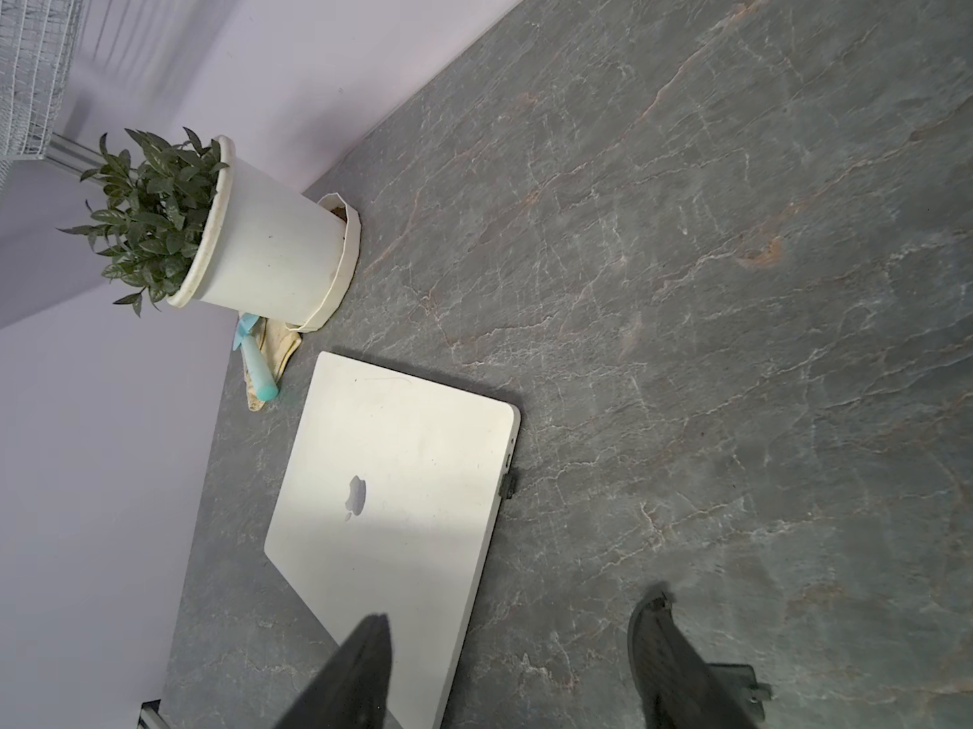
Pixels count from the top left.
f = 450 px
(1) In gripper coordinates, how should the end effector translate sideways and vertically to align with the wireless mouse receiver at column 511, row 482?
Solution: Left by 1 mm; down by 94 mm.
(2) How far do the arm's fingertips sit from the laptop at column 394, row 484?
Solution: 290 mm.
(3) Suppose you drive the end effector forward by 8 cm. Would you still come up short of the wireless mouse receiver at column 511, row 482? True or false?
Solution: True.
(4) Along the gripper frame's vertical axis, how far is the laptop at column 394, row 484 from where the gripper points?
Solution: Down by 142 mm.
